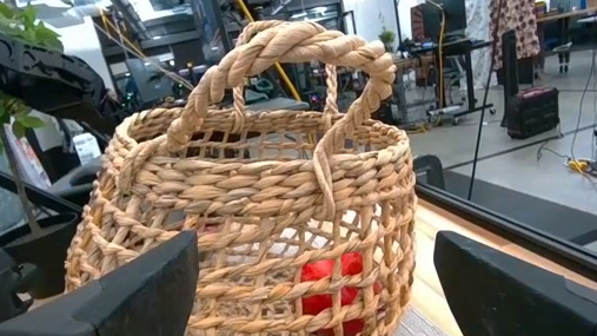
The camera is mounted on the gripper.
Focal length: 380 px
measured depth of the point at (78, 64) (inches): 18.4
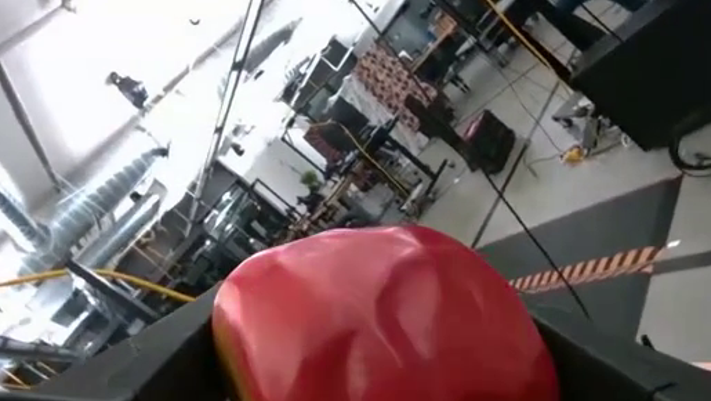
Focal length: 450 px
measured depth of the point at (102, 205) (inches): 177.9
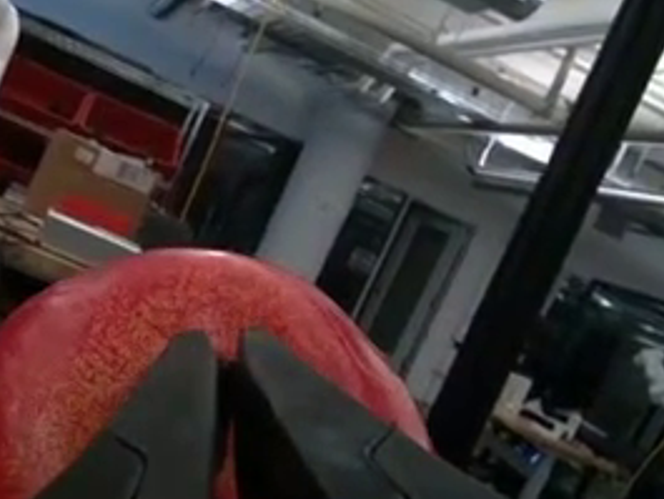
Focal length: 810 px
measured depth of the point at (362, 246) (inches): 230.6
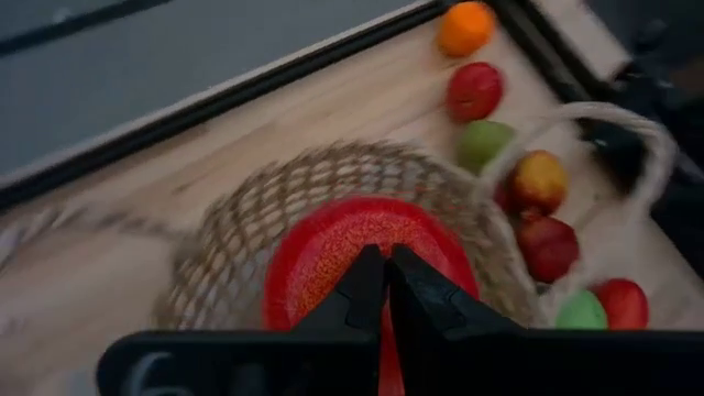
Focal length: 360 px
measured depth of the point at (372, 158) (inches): 13.0
